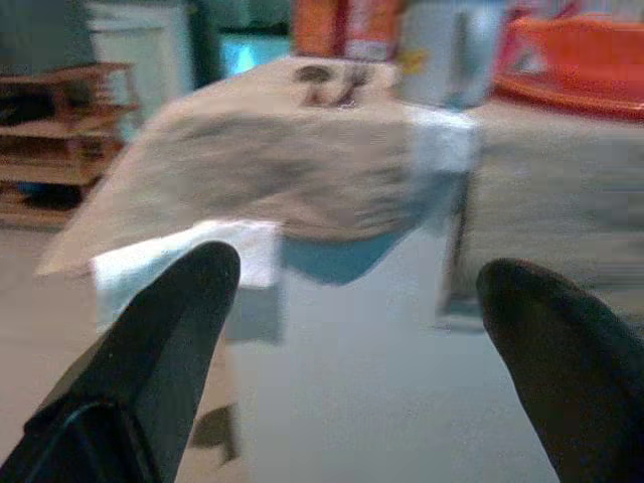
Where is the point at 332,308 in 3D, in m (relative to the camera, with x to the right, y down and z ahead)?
(0.005, 0.069, 0.408)

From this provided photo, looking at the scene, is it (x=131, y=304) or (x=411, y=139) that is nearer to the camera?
(x=131, y=304)

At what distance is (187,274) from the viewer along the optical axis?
0.275 ft

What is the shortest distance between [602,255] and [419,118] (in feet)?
0.611

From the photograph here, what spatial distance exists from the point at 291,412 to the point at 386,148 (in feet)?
1.160

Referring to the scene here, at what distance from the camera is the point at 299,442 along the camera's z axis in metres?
0.528

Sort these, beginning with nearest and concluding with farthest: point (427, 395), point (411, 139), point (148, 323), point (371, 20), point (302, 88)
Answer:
point (148, 323), point (411, 139), point (302, 88), point (427, 395), point (371, 20)

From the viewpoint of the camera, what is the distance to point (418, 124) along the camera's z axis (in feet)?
0.960

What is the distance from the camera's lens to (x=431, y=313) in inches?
15.60

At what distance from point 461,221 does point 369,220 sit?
0.244 ft

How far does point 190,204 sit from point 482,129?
229 millimetres

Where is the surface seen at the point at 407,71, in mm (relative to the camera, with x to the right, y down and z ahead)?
(67, -141, 342)

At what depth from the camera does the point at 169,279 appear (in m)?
0.081

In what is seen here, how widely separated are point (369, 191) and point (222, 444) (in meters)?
0.805

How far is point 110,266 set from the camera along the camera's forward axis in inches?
11.60

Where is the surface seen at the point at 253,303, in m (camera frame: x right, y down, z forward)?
(-0.075, 0.065, 0.415)

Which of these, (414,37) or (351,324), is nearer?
(414,37)

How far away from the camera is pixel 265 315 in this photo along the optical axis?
0.422 metres

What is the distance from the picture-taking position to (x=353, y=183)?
0.312 metres

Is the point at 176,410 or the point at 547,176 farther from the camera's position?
the point at 547,176

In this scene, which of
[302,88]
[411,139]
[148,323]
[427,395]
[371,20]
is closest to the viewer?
[148,323]

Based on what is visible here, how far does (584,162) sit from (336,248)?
20.3 centimetres

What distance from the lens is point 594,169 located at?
293 millimetres
